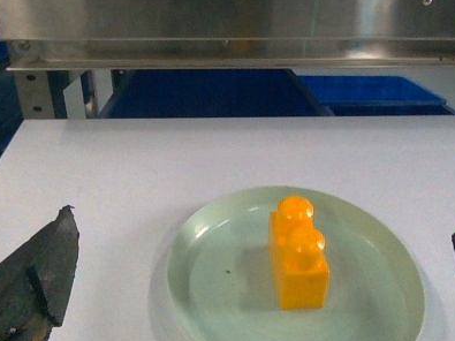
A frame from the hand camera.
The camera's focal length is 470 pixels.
> Would the gripper fingertips undershoot the glossy yellow block at (301, 272) given a forward move of 300 millimeters?
no
> Horizontally in the image, which side of the gripper is the glossy yellow block at (301, 272) on?
right
> what vertical direction in the picture gets the gripper away from the glossy yellow block at (301, 272), down or up?
up
